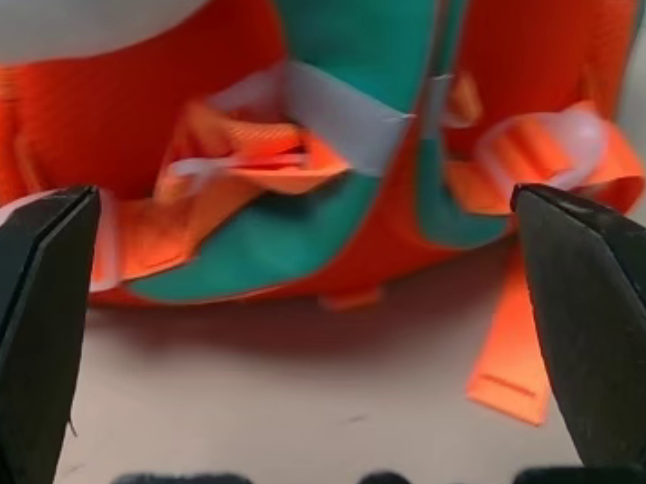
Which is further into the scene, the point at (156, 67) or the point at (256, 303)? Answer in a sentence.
Comparing the point at (156, 67) with the point at (256, 303), the object at greater depth is the point at (256, 303).
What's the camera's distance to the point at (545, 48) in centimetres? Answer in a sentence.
Along the camera's viewing axis, the point at (545, 48) is 22.2 cm out.
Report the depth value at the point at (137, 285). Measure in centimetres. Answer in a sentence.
Along the camera's viewing axis, the point at (137, 285) is 22.2 cm out.
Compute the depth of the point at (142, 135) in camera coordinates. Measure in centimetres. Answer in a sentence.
In camera coordinates, the point at (142, 135) has a depth of 20.2 cm.
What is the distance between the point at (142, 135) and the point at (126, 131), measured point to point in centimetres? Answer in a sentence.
The point at (126, 131) lies at a distance from the point at (142, 135) of about 0.5 cm.
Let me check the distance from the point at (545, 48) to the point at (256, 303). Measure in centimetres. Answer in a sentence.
The distance separating the point at (545, 48) and the point at (256, 303) is roughly 14.0 cm.
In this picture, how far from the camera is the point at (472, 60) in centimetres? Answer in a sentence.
Relative to the camera, the point at (472, 60) sits at a depth of 21.8 cm.
